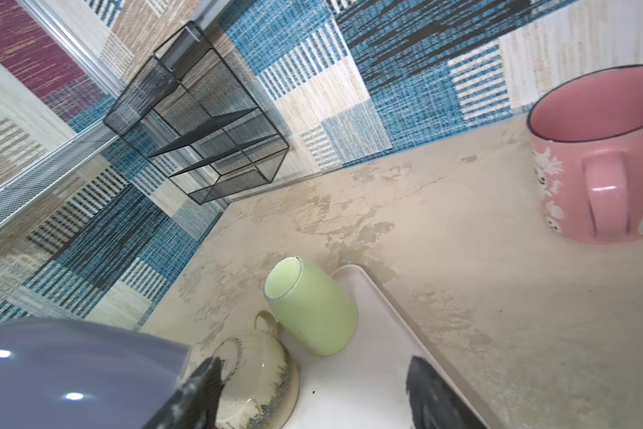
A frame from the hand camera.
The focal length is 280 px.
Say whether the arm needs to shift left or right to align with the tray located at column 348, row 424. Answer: Right.
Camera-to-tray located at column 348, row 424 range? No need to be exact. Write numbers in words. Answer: Twenty-eight centimetres.
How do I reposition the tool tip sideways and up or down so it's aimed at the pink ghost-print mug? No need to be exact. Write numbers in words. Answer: Right: twenty-six centimetres, then up: five centimetres.
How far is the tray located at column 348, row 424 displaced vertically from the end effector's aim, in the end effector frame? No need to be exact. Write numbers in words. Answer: Down: twenty-one centimetres.
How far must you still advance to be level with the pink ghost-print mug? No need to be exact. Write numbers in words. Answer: Nineteen centimetres.
